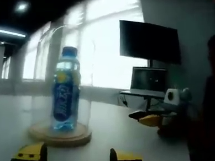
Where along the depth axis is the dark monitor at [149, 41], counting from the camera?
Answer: Roughly 1020 mm
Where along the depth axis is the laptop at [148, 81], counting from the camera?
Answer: Roughly 1085 mm
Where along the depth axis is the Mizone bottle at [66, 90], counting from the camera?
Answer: Roughly 254 mm
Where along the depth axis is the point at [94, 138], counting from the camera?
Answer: Roughly 264 mm
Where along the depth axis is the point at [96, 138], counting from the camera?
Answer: Roughly 272 mm
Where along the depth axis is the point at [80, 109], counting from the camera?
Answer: Roughly 283 mm
